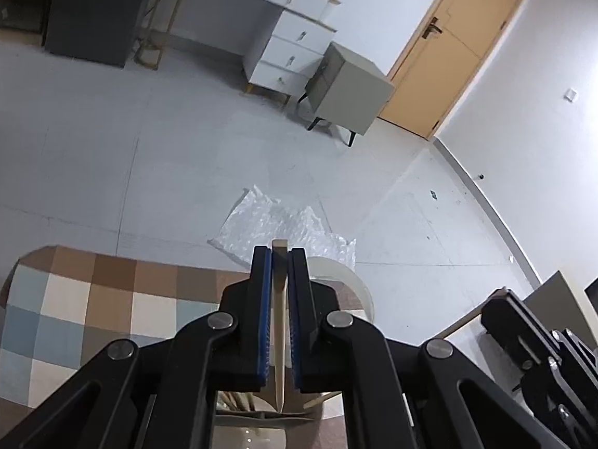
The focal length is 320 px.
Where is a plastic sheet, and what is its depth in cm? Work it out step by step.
Pixel: (259, 220)
Edges: (227, 217), (354, 265)
Apparent size = sqrt((354 - 227)^2 + (265 - 217)^2) = 136 px
Actual size ≈ 48.8 cm
Depth = focal length * actual size / apparent size = 320 * 48.8 / 136 = 114.8 cm
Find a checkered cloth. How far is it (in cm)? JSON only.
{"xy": [68, 303], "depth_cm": 32.5}
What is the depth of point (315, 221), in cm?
117.6
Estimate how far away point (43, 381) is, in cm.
23.6
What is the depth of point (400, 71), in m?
2.403
